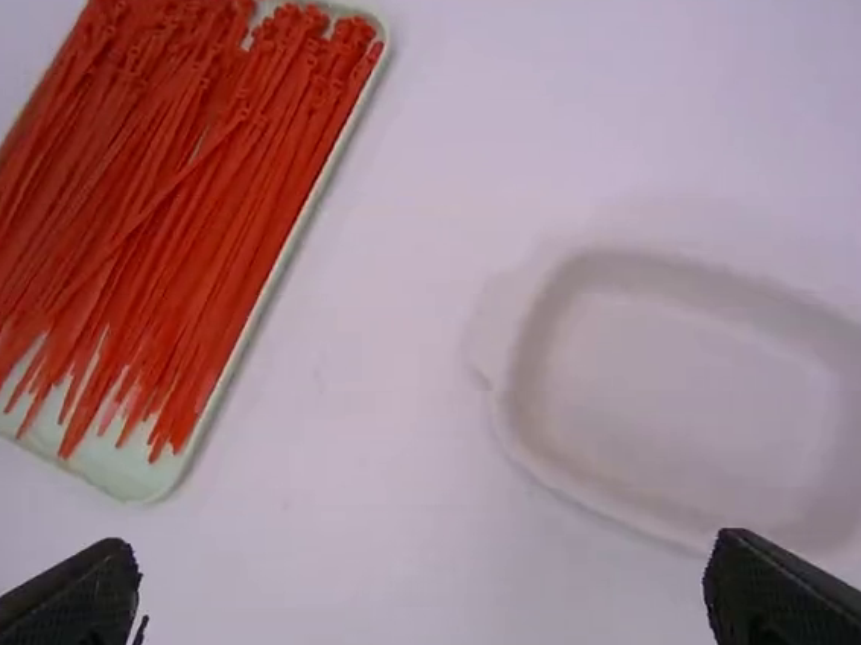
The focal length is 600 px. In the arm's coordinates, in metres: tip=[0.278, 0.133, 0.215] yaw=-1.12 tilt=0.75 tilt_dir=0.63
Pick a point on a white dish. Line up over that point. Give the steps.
White dish: pixel (692, 396)
Spot straight below the gripper: (503, 536)
Error right in the picture ~ 0.109 m
Error up in the picture ~ 0.074 m
Picture right, in the arm's axes = (cos(yaw), sin(yaw)) = (cos(-1.12), sin(-1.12)) = (0.436, -0.900)
Picture up, in the arm's axes = (-sin(yaw), cos(yaw)) = (0.900, 0.436)
Move = error right * picture right + error up * picture up = 0.109 * (0.436, -0.900) + 0.074 * (0.900, 0.436) = (0.114, -0.066) m
New position = tip + move = (0.278, 0.133) + (0.114, -0.066) = (0.392, 0.067) m
Distance to move = sqrt(0.114**2 + (-0.066)**2) = 0.132 m
Lined up before the move (within 0.02 m)? 0.132 >= 0.02, so no
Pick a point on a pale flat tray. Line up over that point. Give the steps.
Pale flat tray: pixel (131, 470)
Spot straight below the gripper: (503, 536)
Error right in the picture ~ -0.231 m
Error up in the picture ~ 0.041 m
Picture right, in the arm's axes = (cos(yaw), sin(yaw)) = (cos(-1.12), sin(-1.12)) = (0.436, -0.900)
Picture up, in the arm's axes = (-sin(yaw), cos(yaw)) = (0.900, 0.436)
Move = error right * picture right + error up * picture up = -0.231 * (0.436, -0.900) + 0.041 * (0.900, 0.436) = (-0.064, 0.226) m
New position = tip + move = (0.278, 0.133) + (-0.064, 0.226) = (0.214, 0.359) m
Distance to move = sqrt((-0.064)**2 + 0.226**2) = 0.235 m
Lined up before the move (within 0.02 m)? 0.235 >= 0.02, so no
